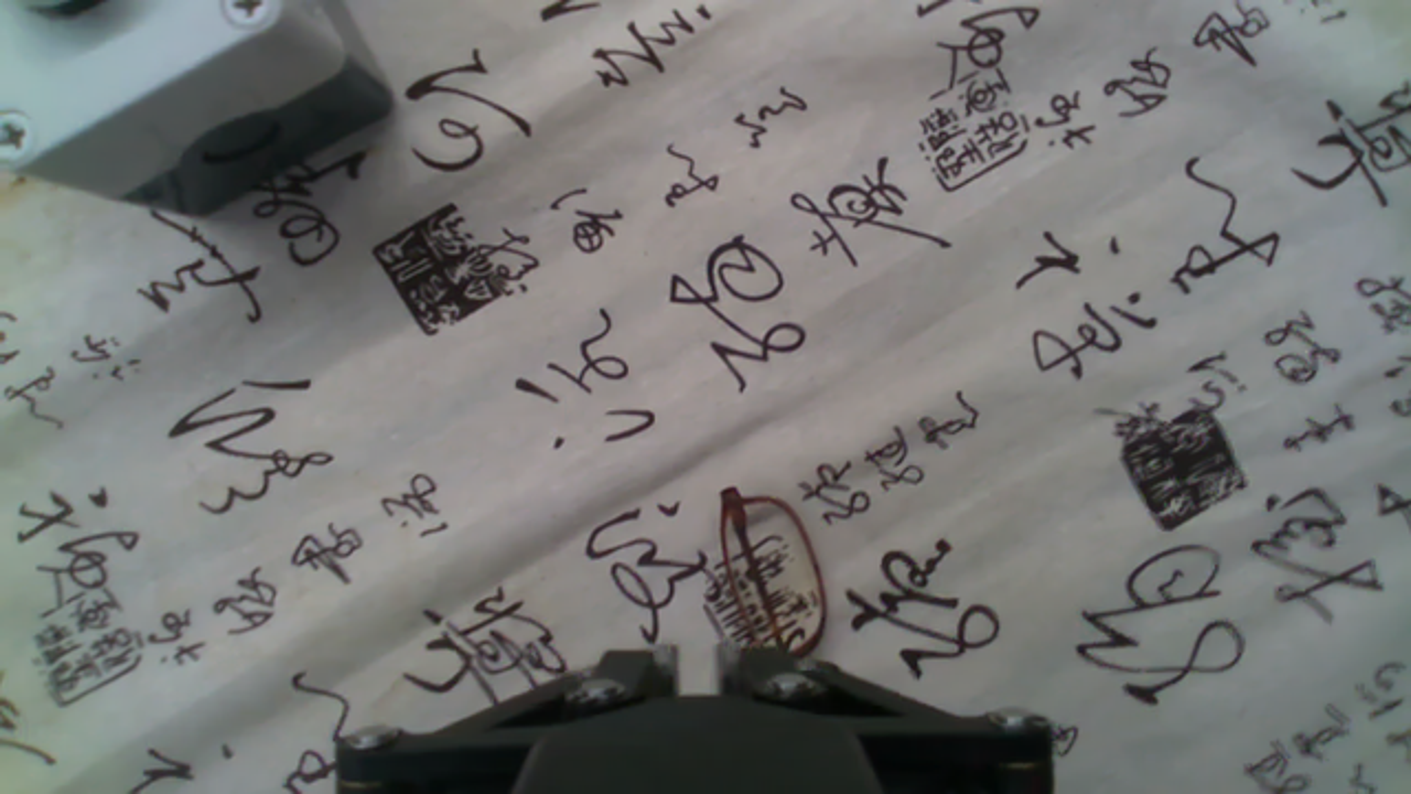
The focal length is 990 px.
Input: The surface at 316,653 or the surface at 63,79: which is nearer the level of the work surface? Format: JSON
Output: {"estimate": "surface at 316,653"}
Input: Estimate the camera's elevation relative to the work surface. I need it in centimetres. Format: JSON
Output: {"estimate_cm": 30}
